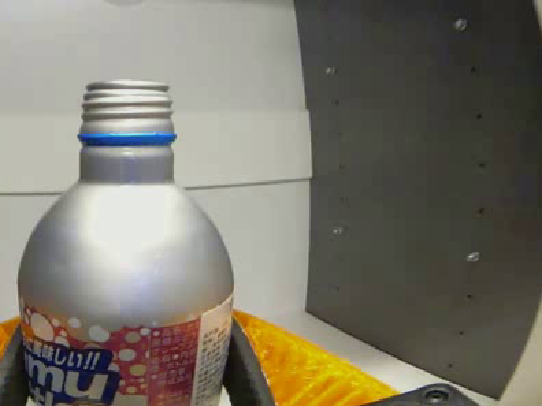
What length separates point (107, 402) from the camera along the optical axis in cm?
9.7

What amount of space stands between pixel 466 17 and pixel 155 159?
218mm

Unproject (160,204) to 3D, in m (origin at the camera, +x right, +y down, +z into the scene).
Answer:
(-0.027, 0.001, 0.107)

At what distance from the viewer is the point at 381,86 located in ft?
1.024

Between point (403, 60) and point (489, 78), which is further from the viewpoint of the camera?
point (403, 60)

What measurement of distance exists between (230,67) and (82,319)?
0.331 meters

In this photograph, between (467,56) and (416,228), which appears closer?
(467,56)

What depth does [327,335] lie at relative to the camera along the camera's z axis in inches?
15.23

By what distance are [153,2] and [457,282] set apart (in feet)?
1.159

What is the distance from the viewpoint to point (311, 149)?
41.0 centimetres

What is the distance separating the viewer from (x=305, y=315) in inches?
17.15

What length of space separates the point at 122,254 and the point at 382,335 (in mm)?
294

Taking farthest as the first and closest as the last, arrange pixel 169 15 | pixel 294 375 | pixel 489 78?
pixel 169 15, pixel 489 78, pixel 294 375

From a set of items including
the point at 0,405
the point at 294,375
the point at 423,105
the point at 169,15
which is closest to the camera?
the point at 0,405

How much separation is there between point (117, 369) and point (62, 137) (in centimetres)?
27.3

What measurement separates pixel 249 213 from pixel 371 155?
0.124m

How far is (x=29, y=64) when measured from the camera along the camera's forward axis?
0.300m

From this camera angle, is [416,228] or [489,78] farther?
[416,228]

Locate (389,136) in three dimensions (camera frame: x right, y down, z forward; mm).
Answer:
(89, -51, 314)

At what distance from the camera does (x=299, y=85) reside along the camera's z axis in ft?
1.329

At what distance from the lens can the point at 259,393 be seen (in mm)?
106

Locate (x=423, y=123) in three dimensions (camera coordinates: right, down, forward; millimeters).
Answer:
(105, -54, 280)

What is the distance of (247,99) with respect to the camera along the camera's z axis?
1.253ft
